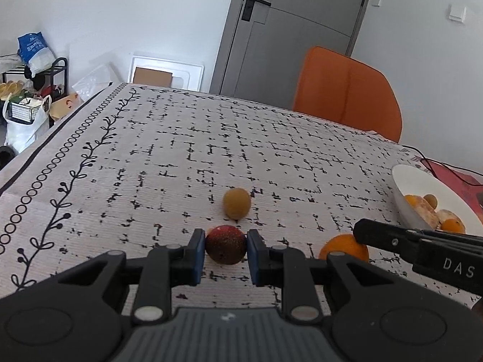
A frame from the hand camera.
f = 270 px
in this photo, which way does the shoe rack at pixel (29, 77) have to slide to end up at the dark red round fruit at pixel (225, 244): right or left? Answer in JSON.
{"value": "right"}
in the picture, is the shoe rack at pixel (29, 77) down or up relative to the dark red round fruit at pixel (225, 244)? Answer in JSON.
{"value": "up"}
In the robot's view, is the tan-brown round fruit at pixel (236, 202) wider than 2 inches? Answer in JSON.
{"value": false}
Imagine someone sliding the shoe rack at pixel (29, 77) over to the tan-brown round fruit at pixel (236, 202). Right or left, in the image? Answer in JSON.
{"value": "right"}
The shoe rack at pixel (29, 77) is fixed in place. Closer to the camera or farther from it: which way does the tan-brown round fruit at pixel (236, 202) have to go to reach it? Answer in JSON.
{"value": "farther"}
If the dark red round fruit at pixel (225, 244) were pushed to the tan-brown round fruit at pixel (236, 202), would it move closer to the viewer or farther from the viewer? Answer in JSON.
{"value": "farther"}
To get to the tan-brown round fruit at pixel (236, 202), does the shoe rack at pixel (29, 77) need to travel up or down in the frame? Answer in JSON.
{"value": "down"}
